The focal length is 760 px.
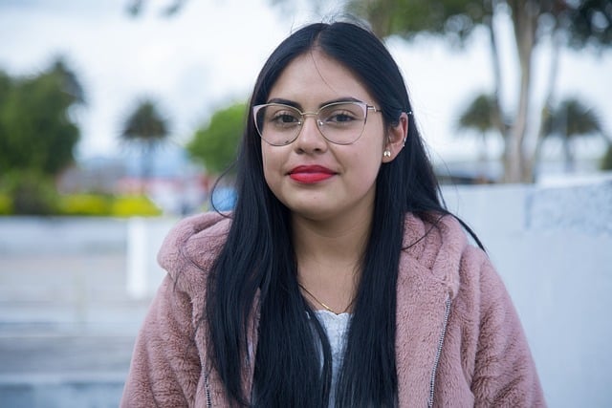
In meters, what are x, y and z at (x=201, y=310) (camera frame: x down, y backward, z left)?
(0.32, -2.31, 0.32)

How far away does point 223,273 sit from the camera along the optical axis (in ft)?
7.76

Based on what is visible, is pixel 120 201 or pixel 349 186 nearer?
pixel 349 186

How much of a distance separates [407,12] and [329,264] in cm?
1125

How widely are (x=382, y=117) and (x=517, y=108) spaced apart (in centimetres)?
951

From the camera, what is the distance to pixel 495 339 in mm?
2246

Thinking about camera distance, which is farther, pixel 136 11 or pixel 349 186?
pixel 136 11

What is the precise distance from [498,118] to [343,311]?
453 inches

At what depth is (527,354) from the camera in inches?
89.9

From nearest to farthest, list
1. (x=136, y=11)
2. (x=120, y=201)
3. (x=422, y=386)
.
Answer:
(x=422, y=386), (x=136, y=11), (x=120, y=201)

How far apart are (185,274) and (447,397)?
855mm

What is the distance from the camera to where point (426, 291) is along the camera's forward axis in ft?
7.57

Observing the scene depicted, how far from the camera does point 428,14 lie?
13.2 m

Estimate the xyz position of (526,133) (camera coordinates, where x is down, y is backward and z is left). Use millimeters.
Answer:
(-1069, -11484, -3329)

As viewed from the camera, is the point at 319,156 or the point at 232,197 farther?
the point at 232,197

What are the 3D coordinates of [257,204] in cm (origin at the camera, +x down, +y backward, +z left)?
(0, -250, 16)

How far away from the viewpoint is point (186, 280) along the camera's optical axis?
2.32 m

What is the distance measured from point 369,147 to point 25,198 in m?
28.2

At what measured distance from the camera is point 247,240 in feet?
8.04

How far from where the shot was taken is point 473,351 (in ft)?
7.36

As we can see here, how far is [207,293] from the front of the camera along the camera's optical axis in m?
2.32

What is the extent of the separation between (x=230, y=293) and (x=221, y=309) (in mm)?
57

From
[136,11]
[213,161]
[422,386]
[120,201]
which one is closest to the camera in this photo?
[422,386]
